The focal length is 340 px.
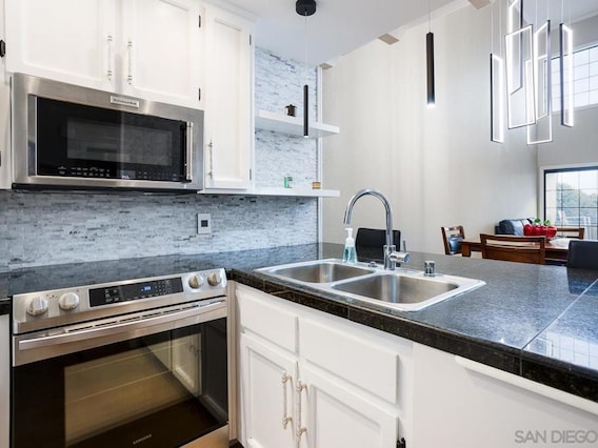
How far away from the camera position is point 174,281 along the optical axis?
1.44 meters

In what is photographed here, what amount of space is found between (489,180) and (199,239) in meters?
5.14

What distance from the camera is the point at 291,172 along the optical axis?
2.57 meters

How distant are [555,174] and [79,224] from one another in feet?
27.5

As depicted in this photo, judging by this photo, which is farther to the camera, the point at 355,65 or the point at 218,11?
the point at 355,65

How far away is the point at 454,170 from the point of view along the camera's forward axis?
15.6ft

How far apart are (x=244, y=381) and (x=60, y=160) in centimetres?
121

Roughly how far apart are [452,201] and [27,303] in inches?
186

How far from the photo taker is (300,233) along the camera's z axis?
8.77ft

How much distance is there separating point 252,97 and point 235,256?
0.93m

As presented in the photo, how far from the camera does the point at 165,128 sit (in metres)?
1.64

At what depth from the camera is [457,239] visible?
416 centimetres

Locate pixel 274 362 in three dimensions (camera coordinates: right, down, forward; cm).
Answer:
(-10, 55, 137)

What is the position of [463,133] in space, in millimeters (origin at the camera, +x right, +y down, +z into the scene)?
(2397, -1325, 4958)

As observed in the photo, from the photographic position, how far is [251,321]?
151 centimetres

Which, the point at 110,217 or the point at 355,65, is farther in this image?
the point at 355,65

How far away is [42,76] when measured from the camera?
1364 mm

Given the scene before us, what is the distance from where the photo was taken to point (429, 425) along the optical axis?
0.84m

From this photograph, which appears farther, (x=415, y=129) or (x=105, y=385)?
(x=415, y=129)

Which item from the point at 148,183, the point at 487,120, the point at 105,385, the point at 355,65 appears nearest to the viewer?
the point at 105,385

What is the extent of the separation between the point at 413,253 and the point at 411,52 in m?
3.19

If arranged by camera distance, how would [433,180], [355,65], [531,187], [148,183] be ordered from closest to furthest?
[148,183], [355,65], [433,180], [531,187]

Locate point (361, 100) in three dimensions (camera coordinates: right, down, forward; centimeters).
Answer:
(72, -141, 391)
